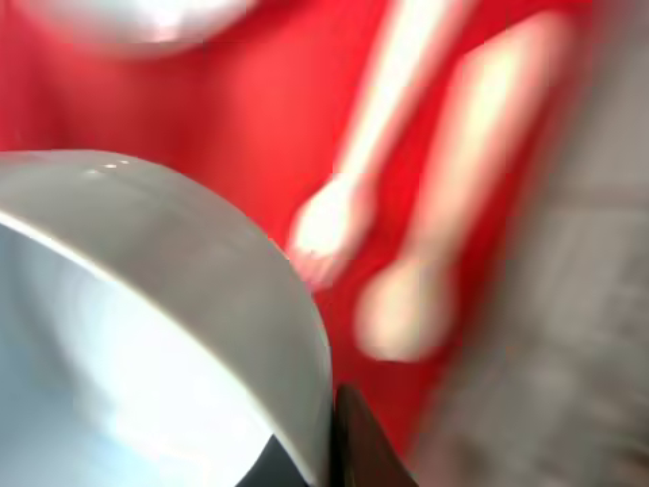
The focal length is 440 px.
| farther of the spot at pixel 6,41 and the spot at pixel 637,242 | spot at pixel 6,41 |
| the spot at pixel 461,397 to the spot at pixel 261,76 dist (metres) | 0.18 |
| depth at the spot at pixel 150,140 (metres) | 0.23 |
| the spot at pixel 104,35 depth (from camera) (metres) | 0.22 |
| the spot at pixel 261,76 distance from viewpoint (metres) | 0.21 |
| distance camera to the spot at pixel 376,378 (metres) | 0.22 |
| camera-to-spot at pixel 461,397 distance (metres) | 0.21 |
